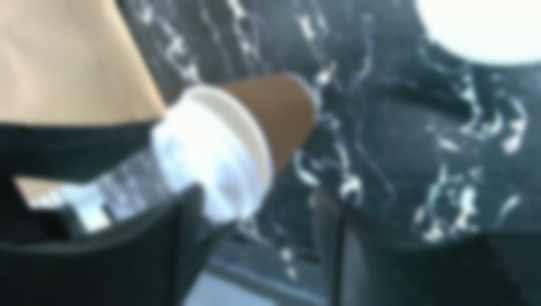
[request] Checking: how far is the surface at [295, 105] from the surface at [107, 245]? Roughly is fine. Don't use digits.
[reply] sixteen centimetres
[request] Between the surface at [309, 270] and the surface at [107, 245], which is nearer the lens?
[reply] the surface at [107, 245]
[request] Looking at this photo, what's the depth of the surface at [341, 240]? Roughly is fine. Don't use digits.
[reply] nine centimetres
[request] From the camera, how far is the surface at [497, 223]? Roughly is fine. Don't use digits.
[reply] nineteen centimetres
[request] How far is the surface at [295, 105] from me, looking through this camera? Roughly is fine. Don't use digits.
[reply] twenty centimetres
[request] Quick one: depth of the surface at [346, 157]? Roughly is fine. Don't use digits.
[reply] twenty-four centimetres
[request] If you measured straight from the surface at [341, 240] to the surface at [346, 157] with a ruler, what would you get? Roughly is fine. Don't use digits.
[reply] sixteen centimetres
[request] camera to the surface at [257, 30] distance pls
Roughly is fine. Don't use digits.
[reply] twenty-four centimetres
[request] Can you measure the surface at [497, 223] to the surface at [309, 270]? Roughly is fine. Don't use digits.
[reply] twenty-two centimetres
